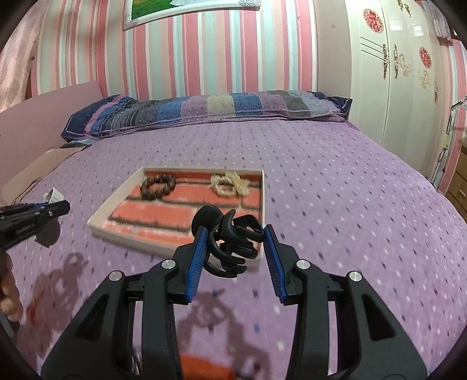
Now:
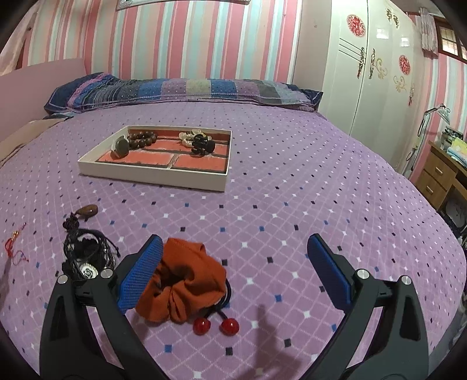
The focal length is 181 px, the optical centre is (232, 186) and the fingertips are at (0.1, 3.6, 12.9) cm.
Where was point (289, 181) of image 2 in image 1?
[334, 240]
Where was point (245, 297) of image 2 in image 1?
out of view
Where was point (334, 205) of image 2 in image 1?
[382, 270]
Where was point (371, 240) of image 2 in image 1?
[414, 308]
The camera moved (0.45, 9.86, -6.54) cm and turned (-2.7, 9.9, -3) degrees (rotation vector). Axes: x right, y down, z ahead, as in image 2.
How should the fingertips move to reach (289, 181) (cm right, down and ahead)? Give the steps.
Match in image 1: (334, 240)
Lens distortion: too large to triangulate
Depth by eye ≈ 36.0 cm
Right of the camera ≈ 11.7 cm
Down from the camera ≈ -1.1 cm
Offset = (right, down, depth) - fingertips = (11.7, -1.1, 36.0) - (0.1, 3.6, 12.9) = (11.6, -4.7, 23.1) cm
Between the fingers? no
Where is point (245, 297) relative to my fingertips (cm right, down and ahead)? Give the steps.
Match in image 1: out of view, so can't triangulate
Depth by eye ≈ 15.8 cm
Right of the camera ≈ 1.3 cm
Down from the camera ≈ 11.2 cm
Offset = (right, down, depth) - fingertips = (1.3, 11.2, 15.8) - (0.1, 3.6, 12.9) = (1.2, 7.6, 2.9) cm
Between the fingers? no
